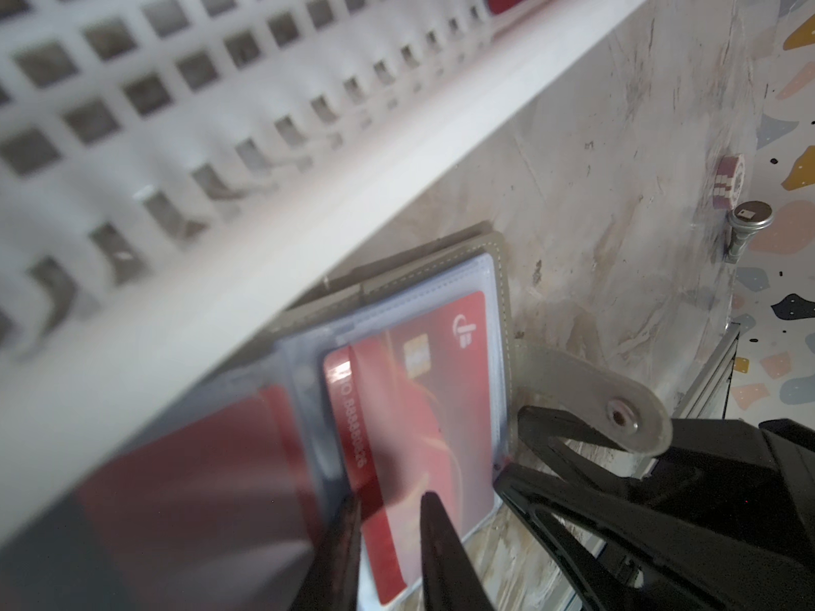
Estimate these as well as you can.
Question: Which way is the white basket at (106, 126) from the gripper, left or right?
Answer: left

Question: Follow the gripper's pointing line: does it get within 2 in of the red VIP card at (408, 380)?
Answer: yes

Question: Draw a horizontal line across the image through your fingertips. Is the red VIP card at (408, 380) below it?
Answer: no

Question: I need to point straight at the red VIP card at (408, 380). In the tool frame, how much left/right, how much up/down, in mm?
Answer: right: 5 mm; up: 29 mm

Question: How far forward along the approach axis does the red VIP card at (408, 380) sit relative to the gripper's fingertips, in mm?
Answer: 17 mm

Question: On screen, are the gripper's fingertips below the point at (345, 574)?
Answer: no

